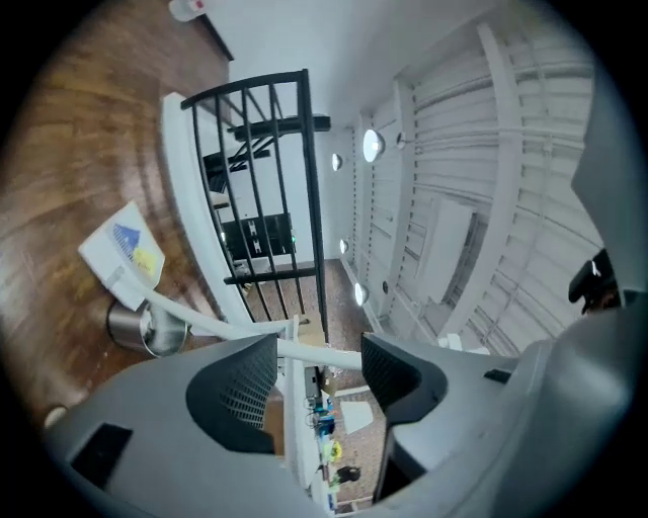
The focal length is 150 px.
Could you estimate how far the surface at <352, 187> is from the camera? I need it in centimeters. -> 505.6 cm.
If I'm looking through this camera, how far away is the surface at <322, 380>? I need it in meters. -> 0.839 m.
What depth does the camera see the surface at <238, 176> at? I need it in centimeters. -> 403.1 cm.
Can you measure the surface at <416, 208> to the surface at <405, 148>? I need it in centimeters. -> 114.0 cm.
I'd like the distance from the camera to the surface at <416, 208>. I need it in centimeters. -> 256.1 cm.
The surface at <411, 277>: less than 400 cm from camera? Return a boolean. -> True
